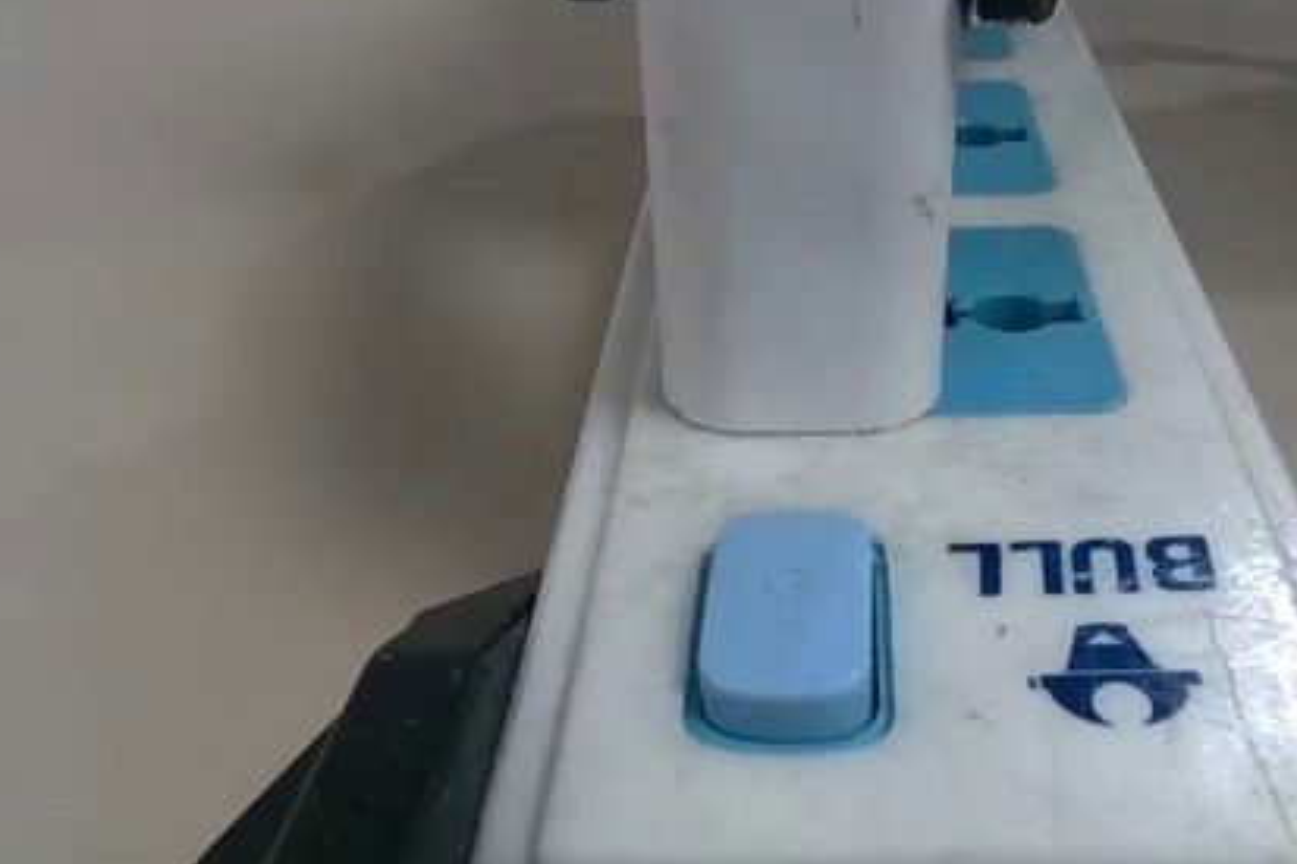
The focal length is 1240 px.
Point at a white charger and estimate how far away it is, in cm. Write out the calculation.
Location: (796, 111)
Edges: (642, 98), (956, 98)
Size in the image = 956 - 642 = 314 px
Actual size ≈ 2.2 cm
Depth = focal length * actual size / size in the image = 1240 * 2.2 / 314 = 8.7 cm
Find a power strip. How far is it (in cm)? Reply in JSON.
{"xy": [965, 708], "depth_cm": 7.7}
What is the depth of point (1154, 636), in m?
0.082
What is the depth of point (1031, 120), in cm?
14.5
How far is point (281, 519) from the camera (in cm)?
13.6
